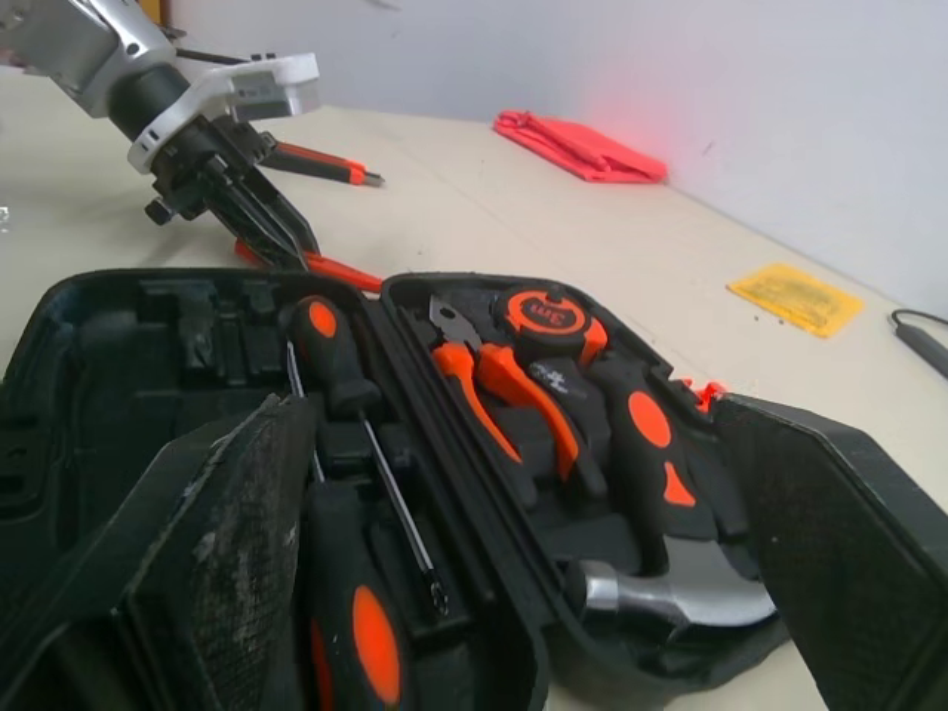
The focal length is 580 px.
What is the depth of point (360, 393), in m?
0.24
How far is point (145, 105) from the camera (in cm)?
30.6
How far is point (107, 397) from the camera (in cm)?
22.7
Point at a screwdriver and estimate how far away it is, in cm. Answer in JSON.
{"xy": [357, 645], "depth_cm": 15.2}
